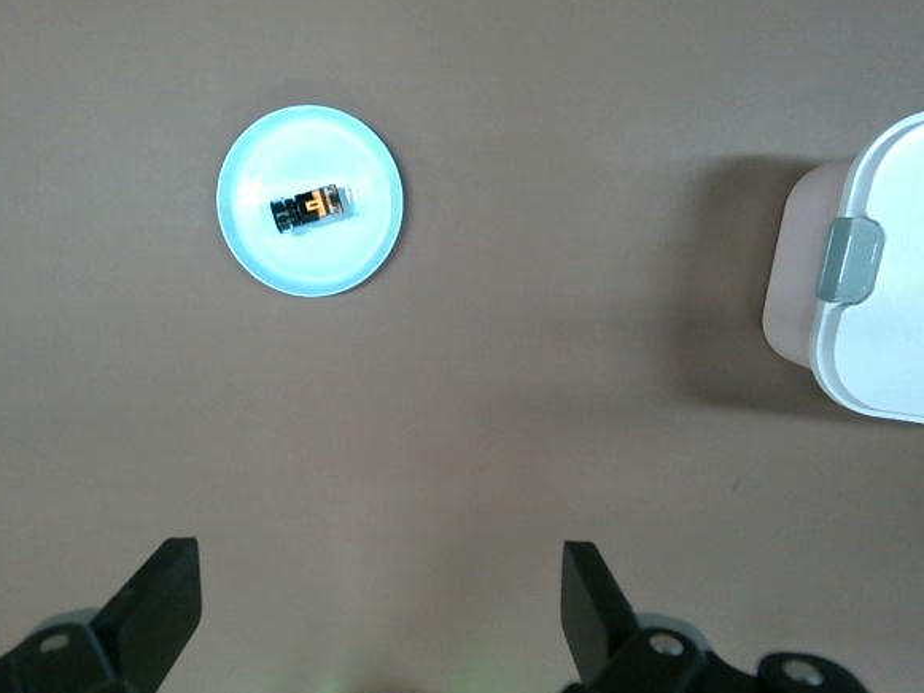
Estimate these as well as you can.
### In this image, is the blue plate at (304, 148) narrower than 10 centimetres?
No.

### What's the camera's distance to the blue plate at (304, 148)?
Estimated at 61 centimetres.

